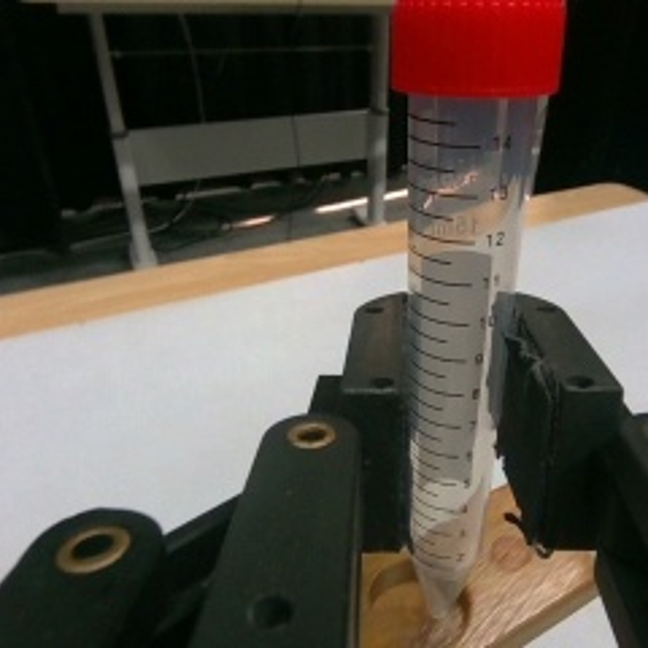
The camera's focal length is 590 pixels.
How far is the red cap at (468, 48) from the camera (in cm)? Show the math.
Physical span ≈ 1.9 cm
Edge pixels: (392, 48), (560, 48)
Apparent span = 560 - 392 = 168 px
Distance = focal length · physical span / apparent span = 590 · 1.9 / 168 = 6.7 cm
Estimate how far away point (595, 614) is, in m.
0.221
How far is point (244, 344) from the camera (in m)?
0.358
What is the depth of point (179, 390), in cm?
31.9
